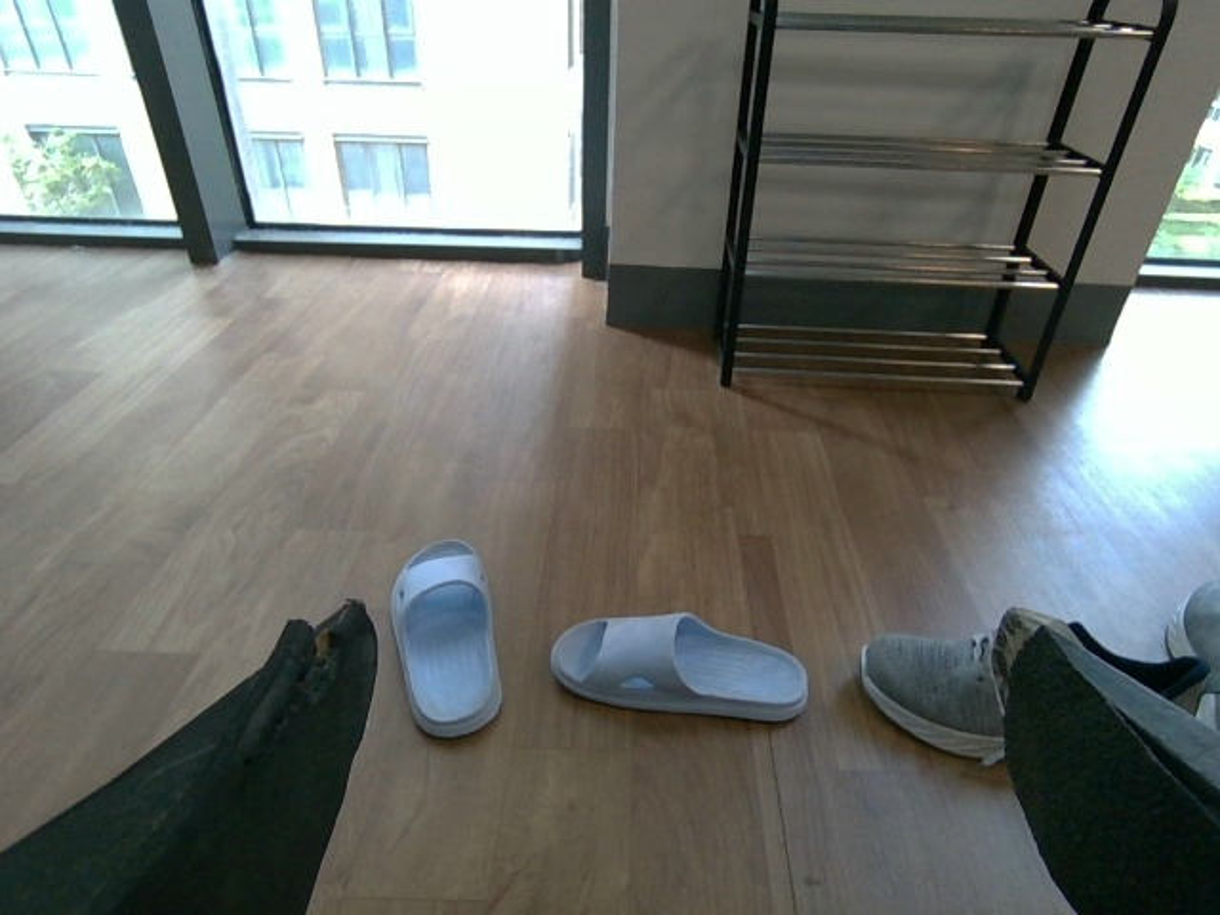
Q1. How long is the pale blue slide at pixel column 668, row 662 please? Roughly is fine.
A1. 235 mm

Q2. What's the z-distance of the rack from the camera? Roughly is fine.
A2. 1337 mm

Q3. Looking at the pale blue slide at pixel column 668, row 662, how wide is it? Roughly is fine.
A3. 87 mm

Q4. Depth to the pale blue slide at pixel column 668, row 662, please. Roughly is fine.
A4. 673 mm

